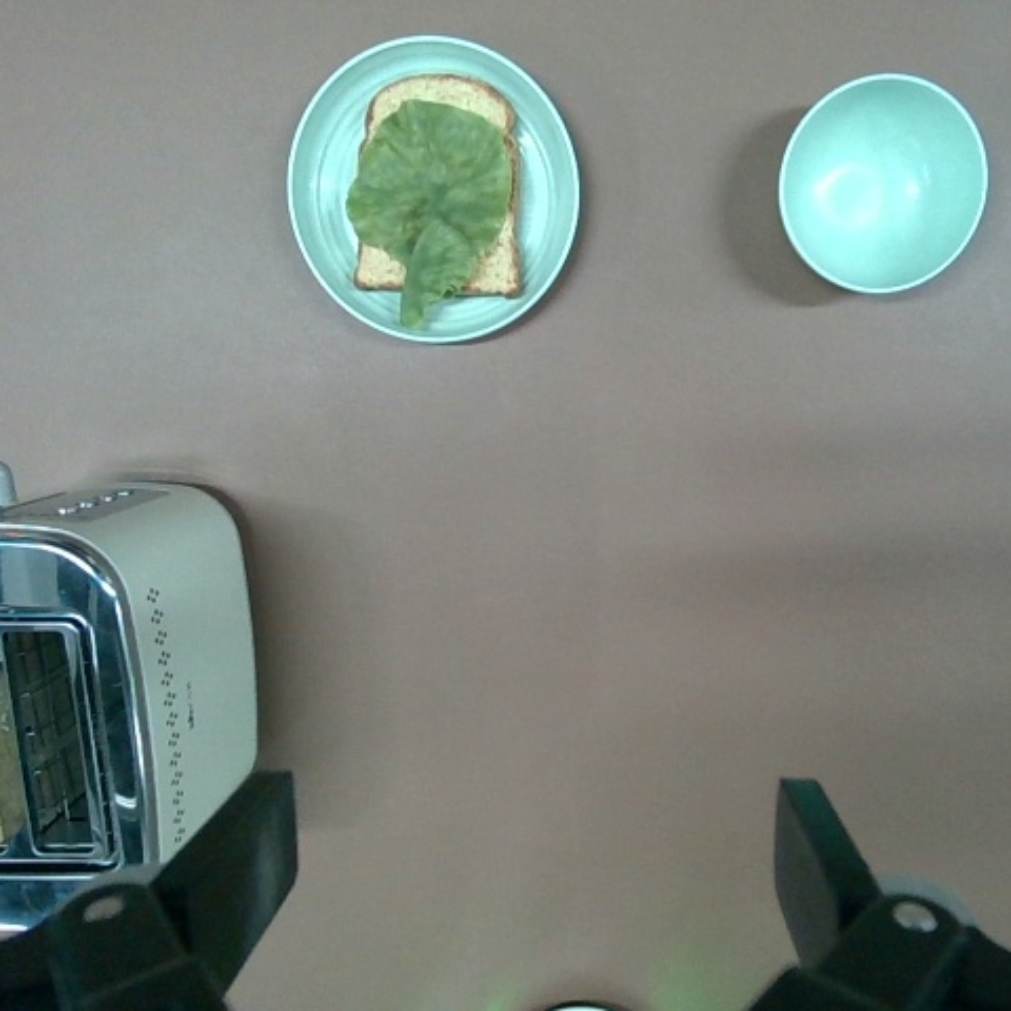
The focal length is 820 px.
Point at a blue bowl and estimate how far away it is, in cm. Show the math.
Position in the image: (883, 180)
Edges: (883, 74), (883, 291)
Size in pixels = 291 - 74 = 217 px
Real size: about 13.5 cm
Distance from the camera = focal length * real size / size in pixels = 820 * 13.5 / 217 = 51.0 cm
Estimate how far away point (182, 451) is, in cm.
61.0
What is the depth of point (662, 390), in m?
0.603
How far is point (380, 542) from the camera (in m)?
0.625
